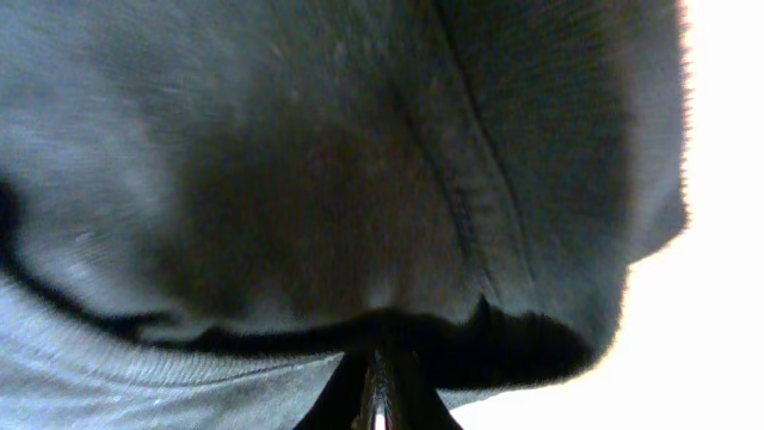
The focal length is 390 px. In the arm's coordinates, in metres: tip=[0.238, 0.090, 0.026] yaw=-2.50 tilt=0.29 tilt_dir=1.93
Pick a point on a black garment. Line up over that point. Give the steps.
Black garment: pixel (529, 87)
Going straight down, the gripper lands at: (385, 276)
Error right in the image ~ 0.032 m
Error up in the image ~ 0.052 m
Image right, in the arm's axes = (cos(yaw), sin(yaw)) = (cos(-2.50), sin(-2.50)) = (-0.801, -0.598)
Image up, in the arm's axes = (-sin(yaw), cos(yaw)) = (0.598, -0.801)
Move = error right * image right + error up * image up = 0.032 * (-0.801, -0.598) + 0.052 * (0.598, -0.801) = (0.005, -0.061) m
Goal = tip + move = (0.238, 0.090) + (0.005, -0.061) = (0.243, 0.029) m
Length of the move = sqrt(0.005**2 + (-0.061)**2) = 0.061 m
Lined up before the move (within 0.02 m)? 0.061 >= 0.02, so no
